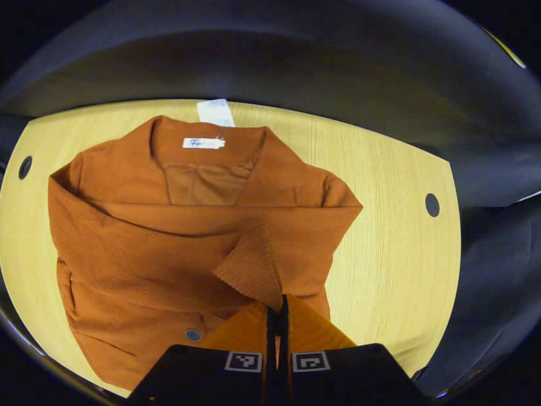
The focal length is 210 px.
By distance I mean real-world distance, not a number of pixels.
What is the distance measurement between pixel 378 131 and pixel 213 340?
0.460 m

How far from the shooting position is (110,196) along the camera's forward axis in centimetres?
22.3

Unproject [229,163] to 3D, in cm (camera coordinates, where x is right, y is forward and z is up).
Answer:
(-5.7, 27.7, 6.2)

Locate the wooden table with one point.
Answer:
(399, 266)

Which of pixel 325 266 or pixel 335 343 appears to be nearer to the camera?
pixel 335 343

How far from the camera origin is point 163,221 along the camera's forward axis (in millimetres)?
225

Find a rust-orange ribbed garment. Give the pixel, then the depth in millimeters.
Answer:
(160,233), 219 millimeters

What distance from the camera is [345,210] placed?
269 mm

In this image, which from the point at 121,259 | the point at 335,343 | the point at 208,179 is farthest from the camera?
the point at 208,179

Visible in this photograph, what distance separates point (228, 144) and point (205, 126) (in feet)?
0.170

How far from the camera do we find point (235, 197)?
0.870 feet

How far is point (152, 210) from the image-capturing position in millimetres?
225

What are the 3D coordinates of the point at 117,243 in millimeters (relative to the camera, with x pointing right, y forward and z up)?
(-189, 197, -53)

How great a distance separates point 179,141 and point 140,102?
0.579ft

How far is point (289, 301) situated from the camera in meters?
0.125

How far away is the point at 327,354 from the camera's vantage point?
0.058 metres

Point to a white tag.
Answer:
(216, 112)

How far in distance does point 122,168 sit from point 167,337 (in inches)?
10.28

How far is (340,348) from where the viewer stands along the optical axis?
68 millimetres
